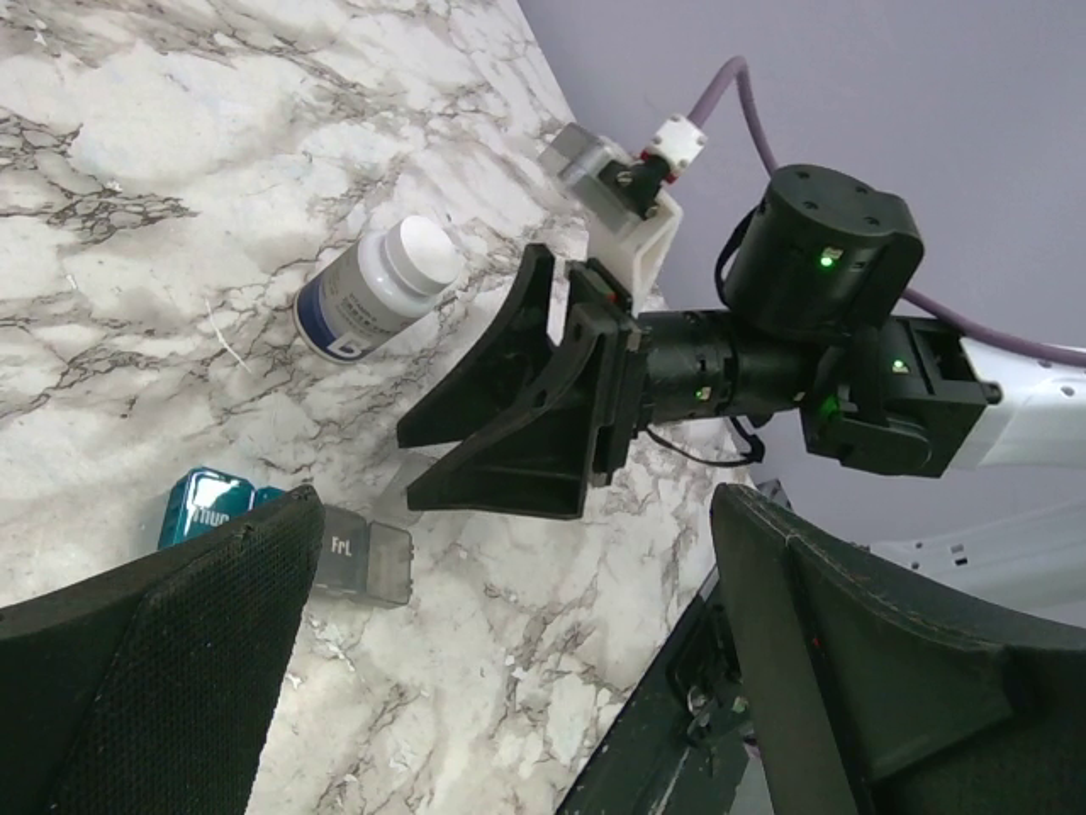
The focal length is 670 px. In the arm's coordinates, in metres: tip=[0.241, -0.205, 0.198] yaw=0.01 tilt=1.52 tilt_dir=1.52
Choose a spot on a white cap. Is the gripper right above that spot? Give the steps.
White cap: pixel (425, 255)
Where the gripper would land: (163, 658)
Error right in the picture ≈ 0.031 m
Error up in the picture ≈ 0.182 m
Picture right, in the arm's axes = (cos(yaw), sin(yaw)) = (cos(0.01), sin(0.01)) = (1.000, 0.010)
Picture up, in the arm's axes = (-sin(yaw), cos(yaw)) = (-0.010, 1.000)
Move = error right · picture right + error up · picture up = 0.031 · (1.000, 0.010) + 0.182 · (-0.010, 1.000) = (0.029, 0.182) m
New position = tip + move = (0.241, -0.205) + (0.029, 0.182) = (0.270, -0.023) m
Distance to move = √(0.029² + 0.182²) = 0.184 m
Lined up (within 0.02 m)? 0.184 ≥ 0.02, so no
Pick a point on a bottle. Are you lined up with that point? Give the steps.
Bottle: pixel (394, 275)
Where the gripper would land: (163, 658)
Error right in the picture ≈ 0.024 m
Error up in the picture ≈ 0.172 m
Picture right, in the arm's axes = (cos(yaw), sin(yaw)) = (cos(0.01), sin(0.01)) = (1.000, 0.010)
Picture up, in the arm's axes = (-sin(yaw), cos(yaw)) = (-0.010, 1.000)
Move = error right · picture right + error up · picture up = 0.024 · (1.000, 0.010) + 0.172 · (-0.010, 1.000) = (0.022, 0.172) m
New position = tip + move = (0.241, -0.205) + (0.022, 0.172) = (0.263, -0.033) m
Distance to move = √(0.022² + 0.172²) = 0.173 m
Lined up (within 0.02 m)? 0.173 ≥ 0.02, so no
